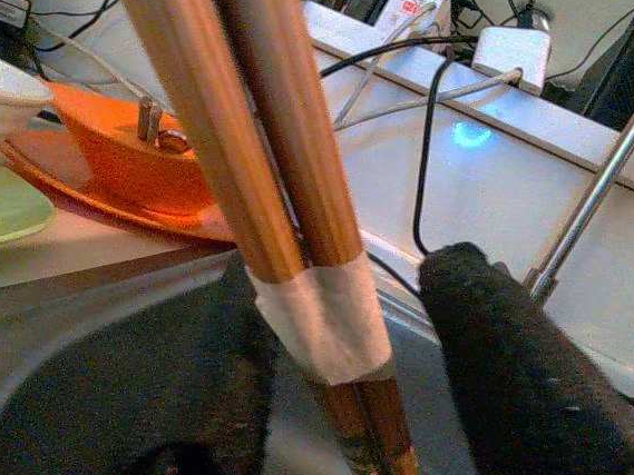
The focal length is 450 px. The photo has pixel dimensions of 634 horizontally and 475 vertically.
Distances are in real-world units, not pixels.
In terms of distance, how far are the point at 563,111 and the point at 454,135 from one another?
104 mm

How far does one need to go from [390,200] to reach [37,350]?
37.7cm

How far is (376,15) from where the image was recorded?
0.516m

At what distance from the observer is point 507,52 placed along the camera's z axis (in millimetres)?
407

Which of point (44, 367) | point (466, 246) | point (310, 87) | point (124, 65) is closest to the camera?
point (310, 87)

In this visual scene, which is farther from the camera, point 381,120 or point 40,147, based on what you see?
point 381,120

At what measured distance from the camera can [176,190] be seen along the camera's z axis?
1.094ft

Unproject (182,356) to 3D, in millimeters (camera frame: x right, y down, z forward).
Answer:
(-20, 17, 66)

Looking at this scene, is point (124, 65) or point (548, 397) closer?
point (548, 397)

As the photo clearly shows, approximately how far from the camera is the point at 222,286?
81mm

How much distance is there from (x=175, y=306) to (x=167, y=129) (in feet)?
0.383

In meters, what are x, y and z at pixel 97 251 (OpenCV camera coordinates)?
(-0.128, 0.008, 0.263)

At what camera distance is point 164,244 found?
31.4 cm

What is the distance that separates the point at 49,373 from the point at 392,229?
37.2cm

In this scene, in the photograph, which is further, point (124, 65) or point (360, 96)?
point (124, 65)

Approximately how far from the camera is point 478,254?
3.84 inches

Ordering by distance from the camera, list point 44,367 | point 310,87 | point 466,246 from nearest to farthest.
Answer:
point 310,87
point 466,246
point 44,367

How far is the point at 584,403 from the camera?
58 mm

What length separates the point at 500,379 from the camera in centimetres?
6.8

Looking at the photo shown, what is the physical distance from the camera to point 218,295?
0.257 ft

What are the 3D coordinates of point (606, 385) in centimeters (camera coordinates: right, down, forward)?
(4.0, 2.0, 6.0)

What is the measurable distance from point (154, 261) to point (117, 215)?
51 millimetres

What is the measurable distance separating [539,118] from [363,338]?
434mm
